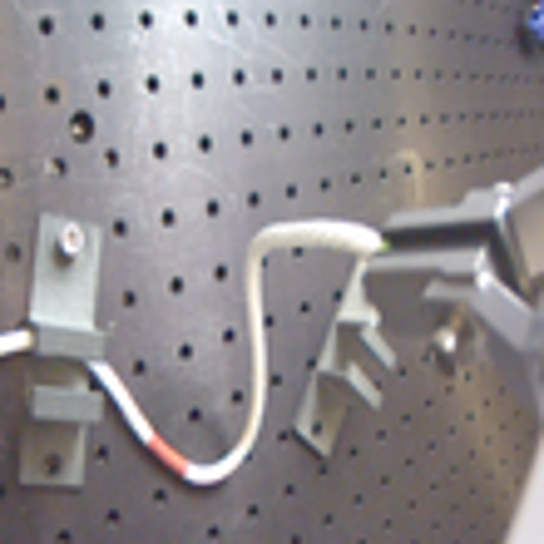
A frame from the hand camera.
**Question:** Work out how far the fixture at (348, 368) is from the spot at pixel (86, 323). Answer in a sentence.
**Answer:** The distance from the fixture at (348, 368) to the spot at pixel (86, 323) is 5.5 inches.

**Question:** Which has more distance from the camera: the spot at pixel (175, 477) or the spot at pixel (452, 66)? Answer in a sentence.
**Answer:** Measured from the camera, the farther of the spot at pixel (452, 66) and the spot at pixel (175, 477) is the spot at pixel (452, 66).

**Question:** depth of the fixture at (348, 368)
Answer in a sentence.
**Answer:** The distance from the camera to the fixture at (348, 368) is 11.0 inches.

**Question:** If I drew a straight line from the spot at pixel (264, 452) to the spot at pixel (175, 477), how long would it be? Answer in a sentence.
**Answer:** The 3D distance between the spot at pixel (264, 452) and the spot at pixel (175, 477) comes to 2.1 inches.

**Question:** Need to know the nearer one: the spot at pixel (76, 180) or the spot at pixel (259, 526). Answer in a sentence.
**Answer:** Looking at the spot at pixel (76, 180) and the spot at pixel (259, 526), what sits nearer the lens is the spot at pixel (76, 180).

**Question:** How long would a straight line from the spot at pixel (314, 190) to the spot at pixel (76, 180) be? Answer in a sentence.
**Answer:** The spot at pixel (314, 190) and the spot at pixel (76, 180) are 5.4 inches apart.

